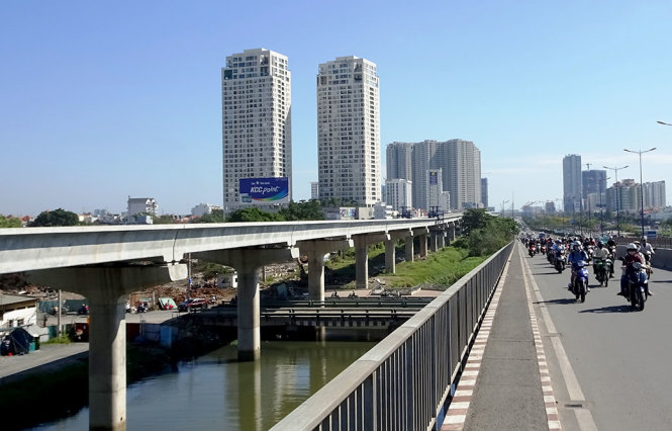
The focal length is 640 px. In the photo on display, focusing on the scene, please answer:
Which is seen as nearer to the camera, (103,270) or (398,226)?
(103,270)

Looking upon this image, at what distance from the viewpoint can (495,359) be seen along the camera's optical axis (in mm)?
11266

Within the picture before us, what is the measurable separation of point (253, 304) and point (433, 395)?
3126 centimetres

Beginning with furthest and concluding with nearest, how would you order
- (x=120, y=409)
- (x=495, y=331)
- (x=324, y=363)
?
(x=324, y=363), (x=120, y=409), (x=495, y=331)

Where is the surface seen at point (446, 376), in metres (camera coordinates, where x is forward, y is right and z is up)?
(8.55, 1.48, -2.17)

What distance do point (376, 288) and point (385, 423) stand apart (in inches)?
2402

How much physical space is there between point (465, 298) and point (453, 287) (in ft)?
4.25

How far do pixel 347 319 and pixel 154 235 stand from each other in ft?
61.4

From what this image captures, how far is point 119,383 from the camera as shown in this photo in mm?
23859

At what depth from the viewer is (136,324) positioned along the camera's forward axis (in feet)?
132

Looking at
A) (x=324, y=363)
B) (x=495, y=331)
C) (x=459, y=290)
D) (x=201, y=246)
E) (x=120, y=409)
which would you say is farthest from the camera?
(x=324, y=363)

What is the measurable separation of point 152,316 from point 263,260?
14.6m

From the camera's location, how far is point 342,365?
34750 mm

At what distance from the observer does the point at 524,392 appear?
8875 millimetres

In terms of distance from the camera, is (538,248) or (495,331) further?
(538,248)

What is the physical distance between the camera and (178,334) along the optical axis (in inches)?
1583

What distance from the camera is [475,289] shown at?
14.2m

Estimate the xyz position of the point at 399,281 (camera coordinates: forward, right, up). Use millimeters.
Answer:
(75500, 7557, -7857)

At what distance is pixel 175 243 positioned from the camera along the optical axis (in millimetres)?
26359

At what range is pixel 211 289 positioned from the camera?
229 feet

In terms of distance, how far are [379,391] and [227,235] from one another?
28087mm

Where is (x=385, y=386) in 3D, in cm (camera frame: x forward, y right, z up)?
(483, 38, -130)

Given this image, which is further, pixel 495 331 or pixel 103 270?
pixel 103 270
